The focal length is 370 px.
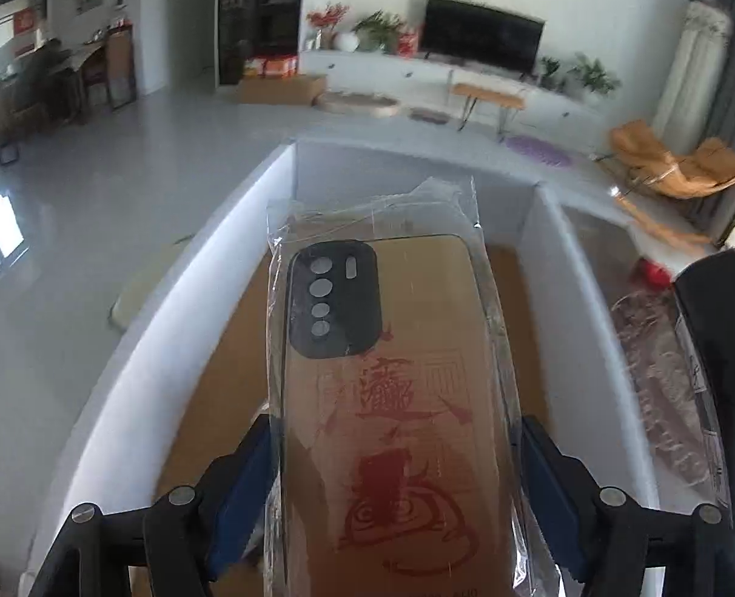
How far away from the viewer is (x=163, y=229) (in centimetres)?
122.5

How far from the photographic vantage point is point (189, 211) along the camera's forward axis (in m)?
1.309

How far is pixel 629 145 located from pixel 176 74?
375.9cm

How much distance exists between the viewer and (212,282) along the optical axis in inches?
10.34

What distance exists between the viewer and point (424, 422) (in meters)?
0.095

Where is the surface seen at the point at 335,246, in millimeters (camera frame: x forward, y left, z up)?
(136, 12, 19)

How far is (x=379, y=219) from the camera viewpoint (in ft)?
0.481

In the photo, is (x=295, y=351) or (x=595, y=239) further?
(x=595, y=239)

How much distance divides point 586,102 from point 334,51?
5.724 ft

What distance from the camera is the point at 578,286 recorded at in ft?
0.807

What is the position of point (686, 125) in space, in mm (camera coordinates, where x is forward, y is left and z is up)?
(1517, -1966, 1157)

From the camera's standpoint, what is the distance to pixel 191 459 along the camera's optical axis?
20.6 cm

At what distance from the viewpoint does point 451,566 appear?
0.073 metres

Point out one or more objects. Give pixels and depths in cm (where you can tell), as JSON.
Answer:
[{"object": "TV", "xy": [483, 34], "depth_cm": 192.5}, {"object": "floor", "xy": [57, 243]}, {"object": "phone case", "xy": [391, 449], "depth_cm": 9.2}, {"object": "white box", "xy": [161, 340], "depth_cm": 20.2}]

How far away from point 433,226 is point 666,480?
11.52 inches

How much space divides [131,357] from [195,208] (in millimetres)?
1331

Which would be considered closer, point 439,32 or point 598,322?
point 598,322
